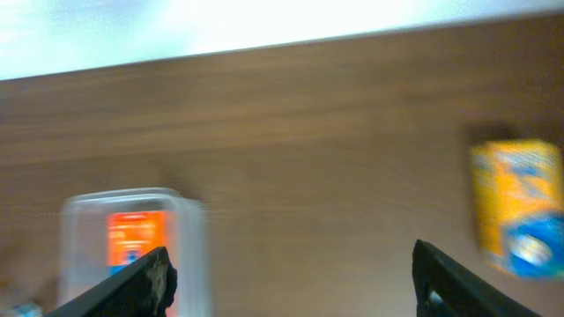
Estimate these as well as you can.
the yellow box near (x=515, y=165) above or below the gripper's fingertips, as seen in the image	above
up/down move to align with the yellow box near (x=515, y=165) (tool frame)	6.9cm down
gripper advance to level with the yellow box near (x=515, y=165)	21.5cm
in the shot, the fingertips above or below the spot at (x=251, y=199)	below
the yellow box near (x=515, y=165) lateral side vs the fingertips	right
